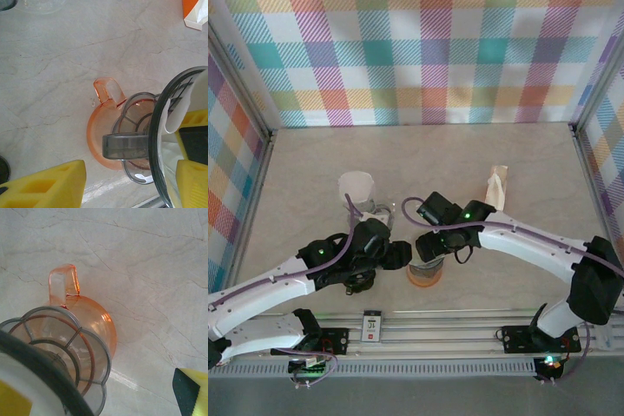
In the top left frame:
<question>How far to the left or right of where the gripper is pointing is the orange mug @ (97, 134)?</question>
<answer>Roughly 46 millimeters left.</answer>
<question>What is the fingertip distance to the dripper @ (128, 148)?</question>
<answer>roughly 21 millimeters</answer>
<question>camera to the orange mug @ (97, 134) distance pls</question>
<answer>It's about 243 millimeters away.</answer>
